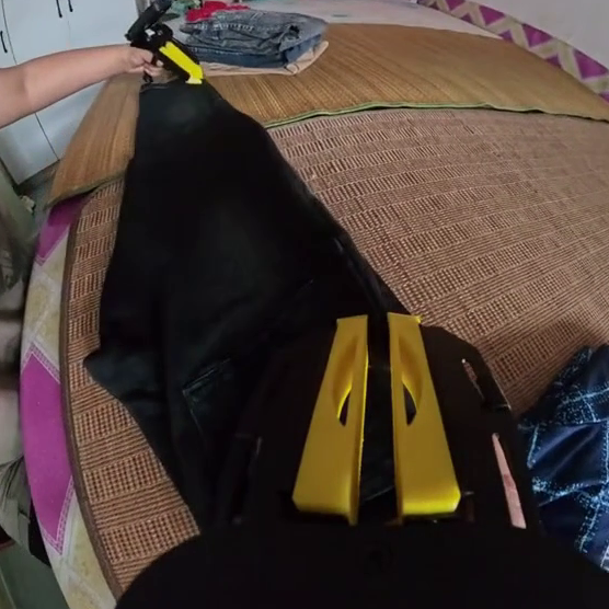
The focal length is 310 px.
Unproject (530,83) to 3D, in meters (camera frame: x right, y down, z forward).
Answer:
(0.780, -0.865, 0.792)

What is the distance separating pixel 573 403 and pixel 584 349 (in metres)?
0.12

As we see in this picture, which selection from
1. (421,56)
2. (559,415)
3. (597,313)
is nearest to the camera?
(559,415)

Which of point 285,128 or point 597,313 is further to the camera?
point 285,128

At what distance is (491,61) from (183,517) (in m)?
1.57

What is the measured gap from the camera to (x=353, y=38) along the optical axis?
92.6 cm

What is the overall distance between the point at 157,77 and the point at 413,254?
957 millimetres

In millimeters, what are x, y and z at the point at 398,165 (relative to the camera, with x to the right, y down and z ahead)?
(154, -247, 506)

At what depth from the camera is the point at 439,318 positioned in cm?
35.1

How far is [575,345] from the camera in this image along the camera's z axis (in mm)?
313

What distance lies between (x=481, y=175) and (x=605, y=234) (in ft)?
0.96

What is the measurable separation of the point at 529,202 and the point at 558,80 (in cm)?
114.4

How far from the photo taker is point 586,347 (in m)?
0.30

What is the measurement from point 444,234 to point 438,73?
710mm

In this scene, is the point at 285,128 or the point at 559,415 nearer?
the point at 559,415

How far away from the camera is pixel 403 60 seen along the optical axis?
2.607ft

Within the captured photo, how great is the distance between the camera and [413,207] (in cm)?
45.1

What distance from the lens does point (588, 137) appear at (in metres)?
0.62

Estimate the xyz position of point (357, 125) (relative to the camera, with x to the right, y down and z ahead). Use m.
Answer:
(0.090, -0.364, 0.576)

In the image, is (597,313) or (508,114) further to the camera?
(508,114)

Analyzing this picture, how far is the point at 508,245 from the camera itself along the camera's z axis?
0.41 meters

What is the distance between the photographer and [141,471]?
299 mm

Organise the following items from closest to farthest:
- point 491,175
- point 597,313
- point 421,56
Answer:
point 597,313 < point 491,175 < point 421,56
